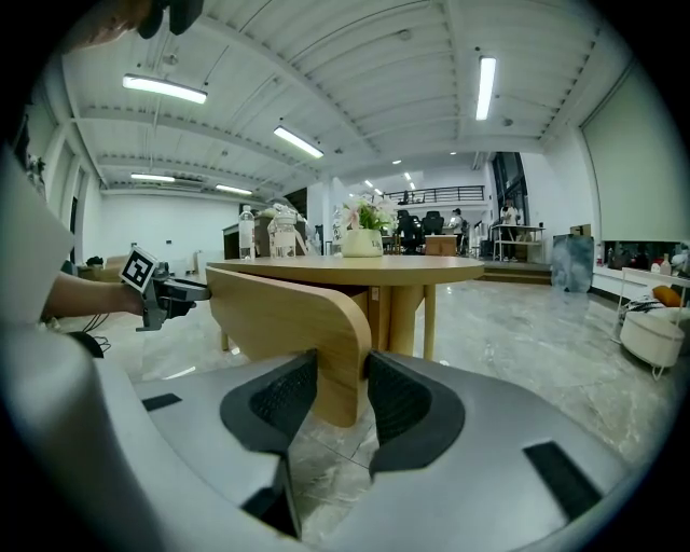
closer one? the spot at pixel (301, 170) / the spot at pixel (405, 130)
The spot at pixel (405, 130).
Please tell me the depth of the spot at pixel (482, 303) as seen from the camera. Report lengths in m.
1.23m.
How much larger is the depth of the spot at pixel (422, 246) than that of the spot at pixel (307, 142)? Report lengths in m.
1.67m.
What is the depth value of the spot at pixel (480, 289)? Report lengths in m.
1.72m.
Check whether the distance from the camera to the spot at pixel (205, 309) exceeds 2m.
No.
